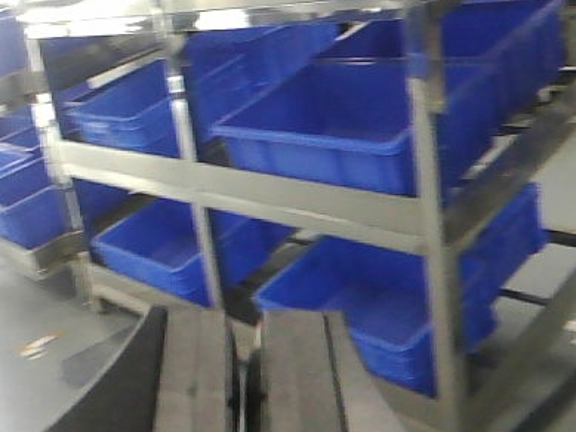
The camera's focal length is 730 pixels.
what depth is the point at (157,363) at
Use metres. Reply in plain English. -> It's roughly 0.09 m from the lens.
what depth is the point at (154,154) at
Use metres. Reply in plain English. -> It's roughly 1.80 m from the lens.
what depth is the point at (373,247) at
Use metres. Reply in plain English. -> It's roughly 1.78 m from the lens.
